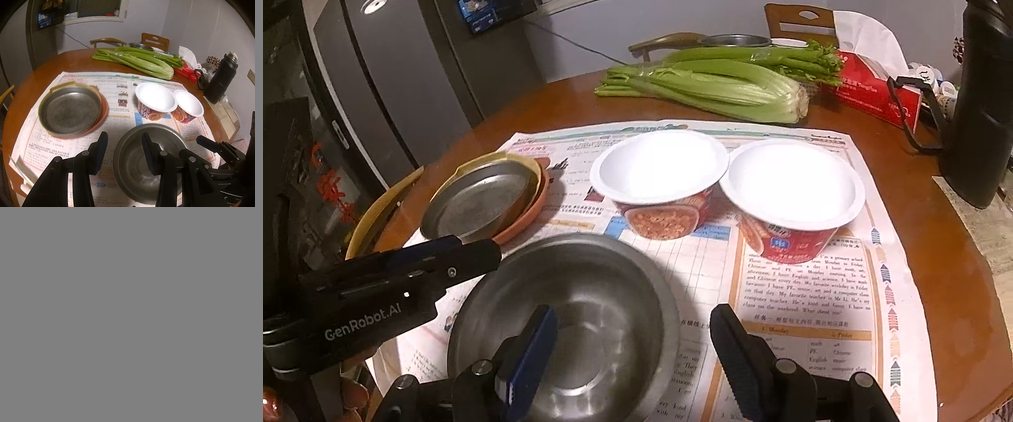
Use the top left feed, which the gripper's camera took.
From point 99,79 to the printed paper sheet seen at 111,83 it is 0.05 metres.
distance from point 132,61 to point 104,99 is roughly 0.25 metres
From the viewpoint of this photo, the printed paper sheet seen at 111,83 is 0.32 metres away.
